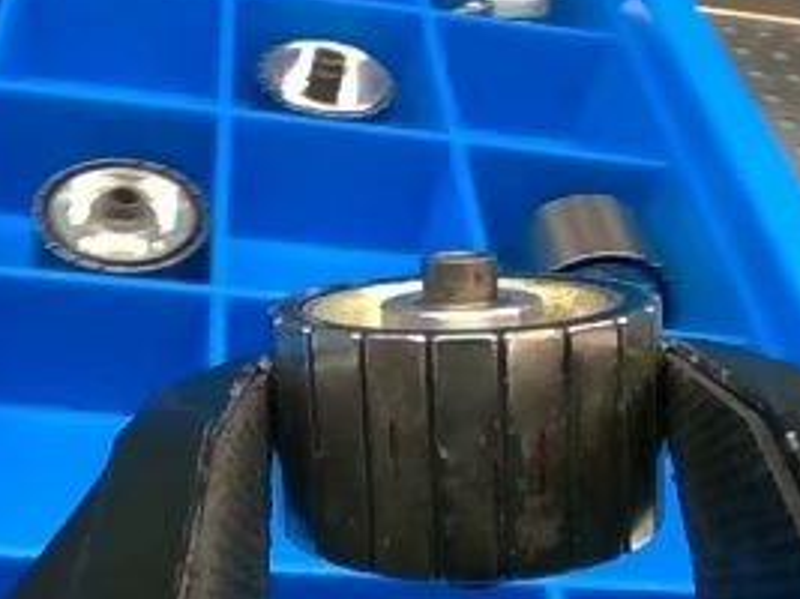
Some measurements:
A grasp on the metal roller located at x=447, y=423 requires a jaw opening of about 1.3 in.
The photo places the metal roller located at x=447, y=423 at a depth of 3.8 in.
